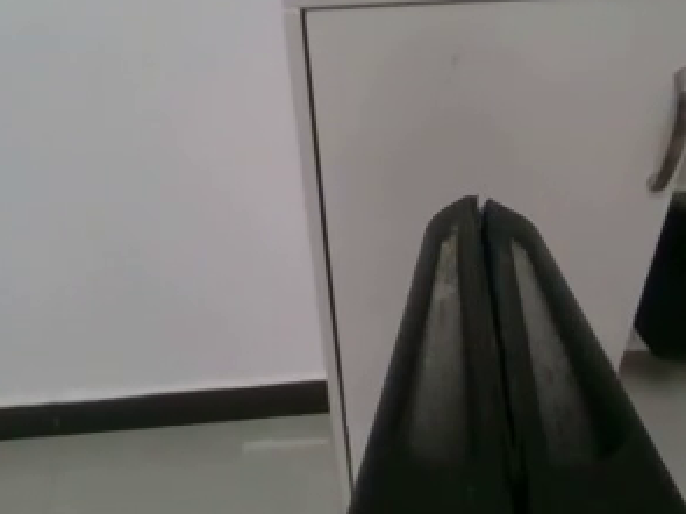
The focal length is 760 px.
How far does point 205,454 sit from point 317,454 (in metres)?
0.173

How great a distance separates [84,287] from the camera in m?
1.036

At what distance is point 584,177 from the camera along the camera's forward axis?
570mm

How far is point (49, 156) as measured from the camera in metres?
0.885

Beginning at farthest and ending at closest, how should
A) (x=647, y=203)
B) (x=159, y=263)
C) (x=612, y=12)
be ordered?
(x=159, y=263) → (x=647, y=203) → (x=612, y=12)

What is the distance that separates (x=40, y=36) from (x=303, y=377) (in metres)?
0.634

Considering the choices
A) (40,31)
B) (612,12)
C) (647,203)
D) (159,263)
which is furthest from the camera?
(159,263)

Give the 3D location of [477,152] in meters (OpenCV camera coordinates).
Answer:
(0.100, -0.076, 0.544)

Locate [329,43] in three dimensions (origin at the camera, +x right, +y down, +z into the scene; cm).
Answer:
(-0.7, -13.3, 47.3)

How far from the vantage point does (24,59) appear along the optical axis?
0.799 meters

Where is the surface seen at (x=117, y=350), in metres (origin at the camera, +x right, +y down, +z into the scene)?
(-0.320, 0.134, 1.129)

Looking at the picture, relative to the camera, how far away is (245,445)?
1.210 metres

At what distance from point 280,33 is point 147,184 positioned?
0.834 ft

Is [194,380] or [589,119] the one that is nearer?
[589,119]

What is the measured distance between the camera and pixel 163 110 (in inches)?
33.31

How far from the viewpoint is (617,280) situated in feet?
2.156

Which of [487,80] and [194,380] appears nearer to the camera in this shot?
[487,80]

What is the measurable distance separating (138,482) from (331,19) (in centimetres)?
91.7

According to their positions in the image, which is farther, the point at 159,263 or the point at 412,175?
the point at 159,263

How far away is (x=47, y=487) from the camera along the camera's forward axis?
1.186 meters

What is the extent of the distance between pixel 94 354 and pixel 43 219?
26.3 centimetres

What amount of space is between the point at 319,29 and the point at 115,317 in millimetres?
717

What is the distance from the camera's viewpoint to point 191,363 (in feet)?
3.821
